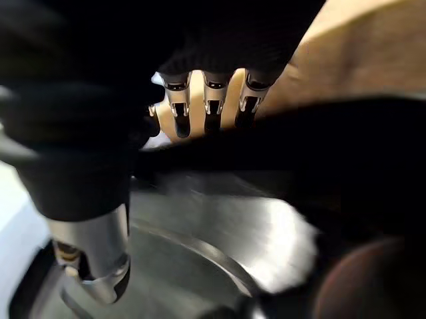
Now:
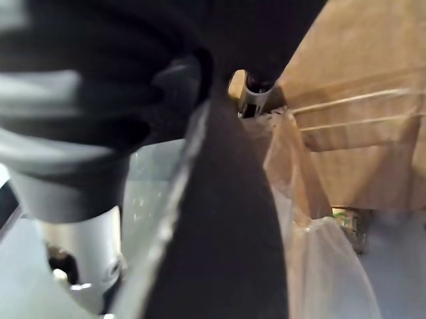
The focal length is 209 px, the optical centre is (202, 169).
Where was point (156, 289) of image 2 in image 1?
moved
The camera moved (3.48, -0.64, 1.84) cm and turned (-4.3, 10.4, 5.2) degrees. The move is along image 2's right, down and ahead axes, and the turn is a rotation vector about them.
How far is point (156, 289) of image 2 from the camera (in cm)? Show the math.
Match in image 1: it moved, so can't triangulate
Depth by eye: about 4.1 cm
